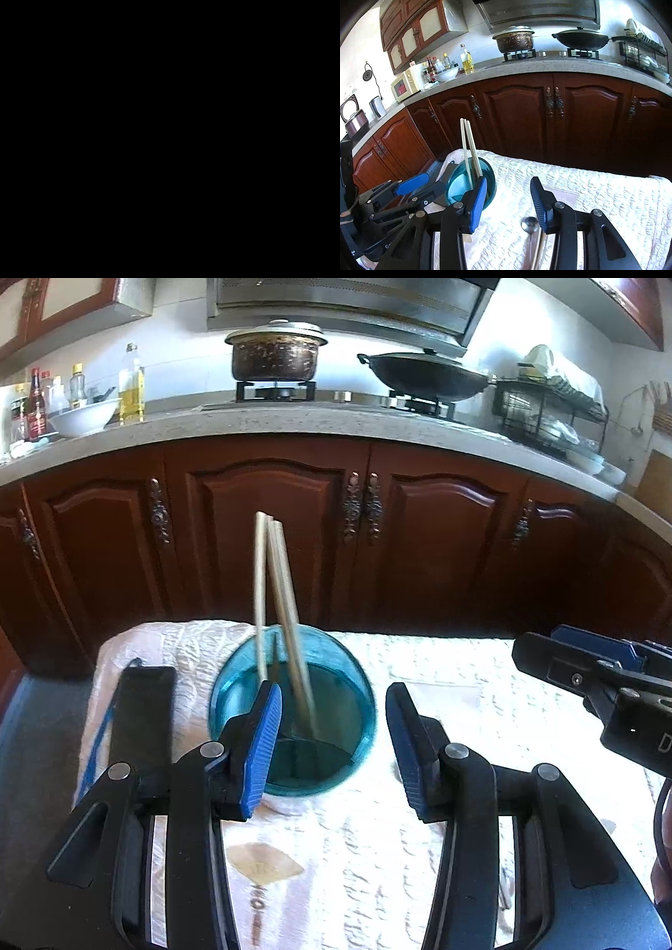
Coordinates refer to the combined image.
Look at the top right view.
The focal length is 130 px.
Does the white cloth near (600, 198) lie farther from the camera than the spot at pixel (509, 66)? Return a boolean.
false

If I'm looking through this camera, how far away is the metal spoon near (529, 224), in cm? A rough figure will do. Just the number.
24

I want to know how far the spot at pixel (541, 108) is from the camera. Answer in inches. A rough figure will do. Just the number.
24

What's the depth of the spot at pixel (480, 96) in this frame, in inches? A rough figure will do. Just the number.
26

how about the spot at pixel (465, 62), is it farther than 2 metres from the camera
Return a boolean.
false

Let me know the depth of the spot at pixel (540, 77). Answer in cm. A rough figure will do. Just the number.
50

